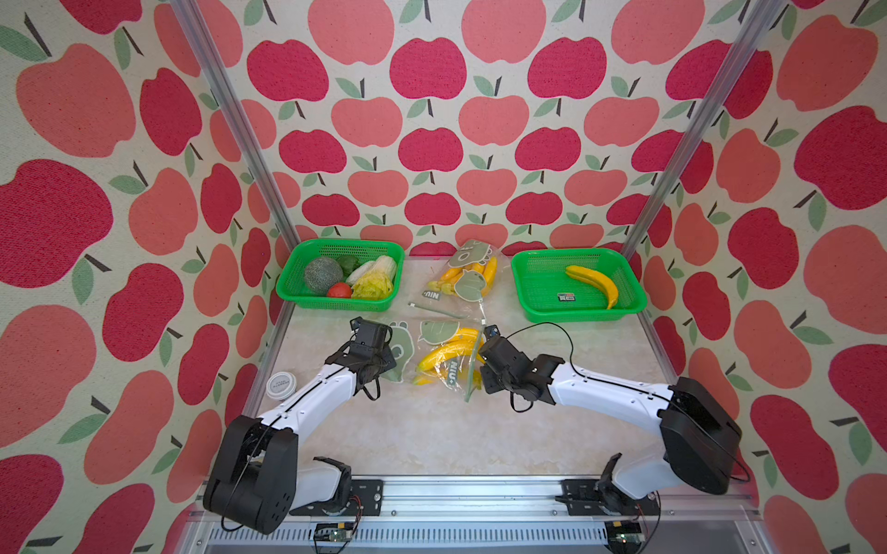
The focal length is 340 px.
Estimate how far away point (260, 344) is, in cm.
102.2
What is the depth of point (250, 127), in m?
0.908
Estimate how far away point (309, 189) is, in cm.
105.6
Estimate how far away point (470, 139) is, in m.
0.954
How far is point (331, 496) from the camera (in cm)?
63.5
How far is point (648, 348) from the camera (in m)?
1.008
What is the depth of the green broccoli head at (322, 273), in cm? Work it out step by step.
Edges: (309, 286), (336, 260)
Actual size: about 11.4 cm
Size in the image = sqrt((336 - 309)^2 + (286 - 260)^2) = 37 px
Depth = focal length * actual size / size in the image = 340 * 11.4 / 37 = 104.8 cm
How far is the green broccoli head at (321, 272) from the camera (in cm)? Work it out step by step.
Edges: (309, 260), (333, 284)
Actual size: about 10.5 cm
Size in the image = sqrt((333 - 309)^2 + (284 - 260)^2) = 34 px
Depth = focal length * actual size / size in the image = 340 * 10.5 / 34 = 105.0 cm
